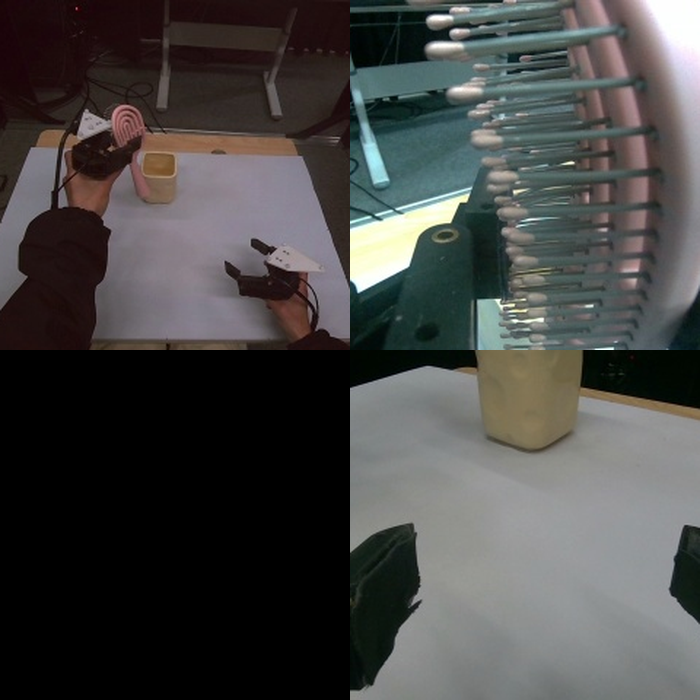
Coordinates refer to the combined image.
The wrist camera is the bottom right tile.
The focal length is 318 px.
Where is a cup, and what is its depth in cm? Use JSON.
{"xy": [530, 394], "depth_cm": 27.8}
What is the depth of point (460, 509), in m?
0.252
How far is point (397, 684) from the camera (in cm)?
14.8
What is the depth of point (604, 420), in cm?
37.6
